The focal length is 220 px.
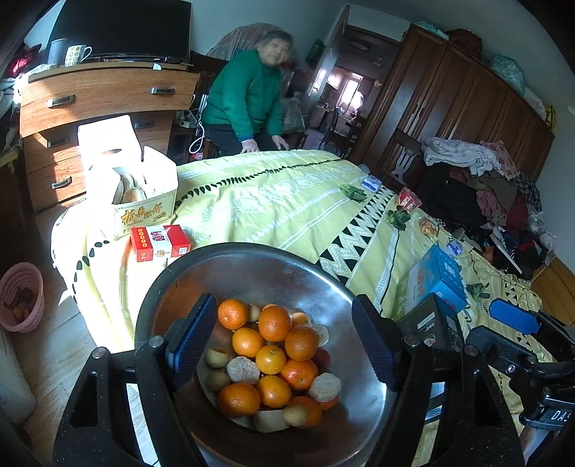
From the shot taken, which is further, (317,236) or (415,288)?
(317,236)

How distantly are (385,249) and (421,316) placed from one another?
35.4 cm

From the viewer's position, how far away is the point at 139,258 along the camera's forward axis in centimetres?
25.0

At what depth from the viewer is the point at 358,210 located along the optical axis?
0.764m

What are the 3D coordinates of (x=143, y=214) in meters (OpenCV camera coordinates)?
(-0.226, -0.040, 0.295)

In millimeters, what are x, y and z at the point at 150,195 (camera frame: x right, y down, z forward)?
(-223, -72, 308)

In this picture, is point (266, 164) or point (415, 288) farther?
point (266, 164)

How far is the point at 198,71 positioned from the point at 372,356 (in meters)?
1.638

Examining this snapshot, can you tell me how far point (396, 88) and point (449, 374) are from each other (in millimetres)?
2310

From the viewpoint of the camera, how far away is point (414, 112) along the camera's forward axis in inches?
61.67

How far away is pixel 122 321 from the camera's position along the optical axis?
0.192m

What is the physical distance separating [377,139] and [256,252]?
2.062 meters

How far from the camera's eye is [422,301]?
0.323 metres

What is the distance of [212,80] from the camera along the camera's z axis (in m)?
1.202

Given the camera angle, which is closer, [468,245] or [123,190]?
[123,190]

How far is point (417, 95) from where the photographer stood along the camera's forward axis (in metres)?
1.467

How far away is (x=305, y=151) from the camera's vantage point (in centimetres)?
113.0

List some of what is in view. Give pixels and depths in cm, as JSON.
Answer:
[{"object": "dented steel bowl", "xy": [251, 262], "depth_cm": 28.2}]
